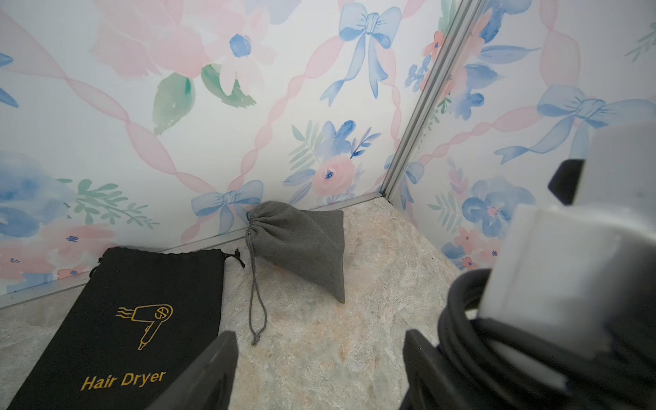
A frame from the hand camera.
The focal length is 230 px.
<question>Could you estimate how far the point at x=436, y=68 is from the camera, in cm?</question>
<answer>55.1</answer>
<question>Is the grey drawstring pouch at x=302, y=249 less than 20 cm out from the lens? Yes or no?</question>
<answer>No</answer>
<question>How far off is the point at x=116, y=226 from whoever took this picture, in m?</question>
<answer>0.380</answer>
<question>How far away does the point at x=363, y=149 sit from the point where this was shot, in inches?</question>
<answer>23.7</answer>
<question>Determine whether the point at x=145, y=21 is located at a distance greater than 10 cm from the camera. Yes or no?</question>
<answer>Yes</answer>
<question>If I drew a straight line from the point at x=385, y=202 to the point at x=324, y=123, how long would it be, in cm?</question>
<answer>33.3</answer>
